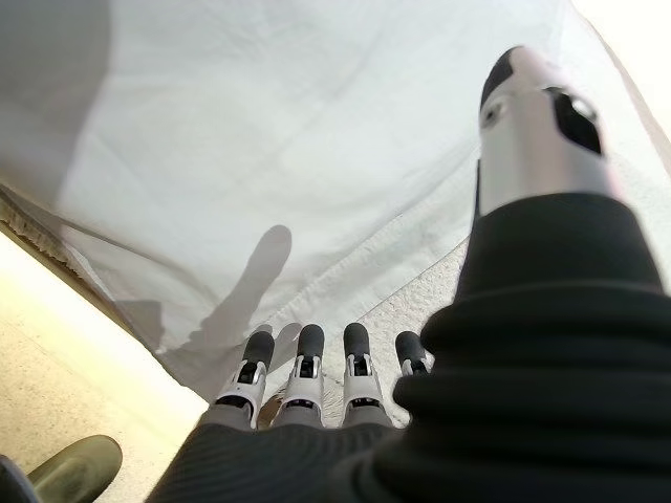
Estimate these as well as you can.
By my estimate, point <121, 300> is 217 mm from the camera.
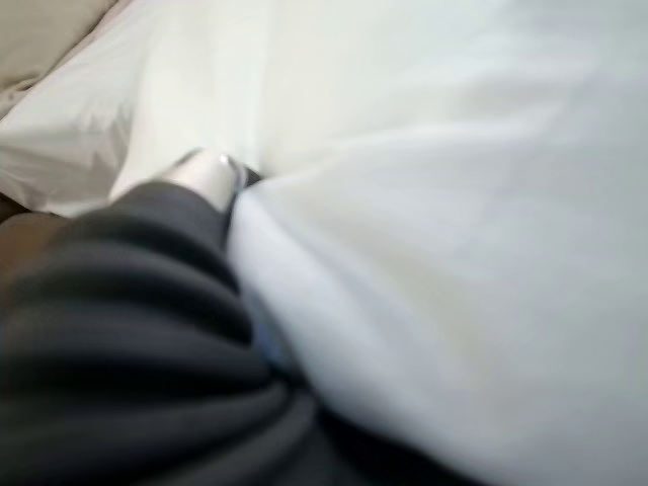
By my estimate, point <35, 218> is 556 mm from the camera.
